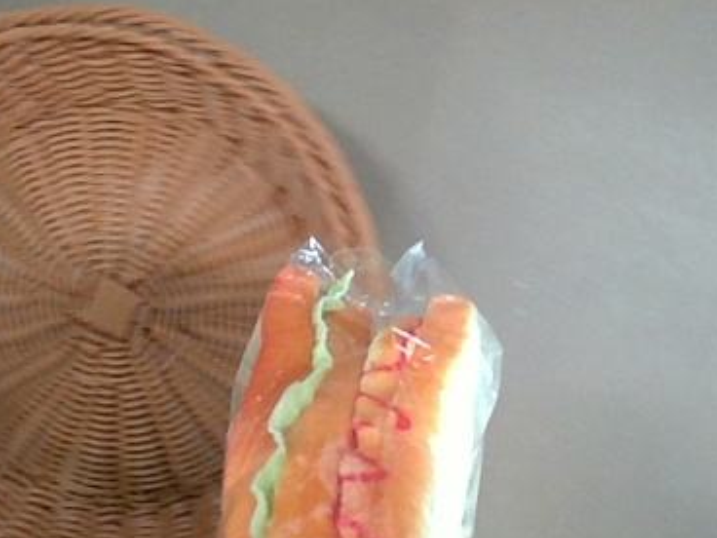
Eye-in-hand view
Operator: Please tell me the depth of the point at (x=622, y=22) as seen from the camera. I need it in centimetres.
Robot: approx. 39.2 centimetres
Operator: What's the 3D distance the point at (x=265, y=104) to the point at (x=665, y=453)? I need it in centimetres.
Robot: approx. 27.6 centimetres
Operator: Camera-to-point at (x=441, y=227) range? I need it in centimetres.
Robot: approx. 40.5 centimetres
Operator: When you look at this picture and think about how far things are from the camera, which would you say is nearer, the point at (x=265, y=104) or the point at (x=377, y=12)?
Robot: the point at (x=265, y=104)
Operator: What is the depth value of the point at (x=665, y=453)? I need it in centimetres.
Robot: approx. 39.8 centimetres
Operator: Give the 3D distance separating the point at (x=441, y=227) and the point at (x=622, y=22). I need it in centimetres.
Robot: approx. 14.0 centimetres
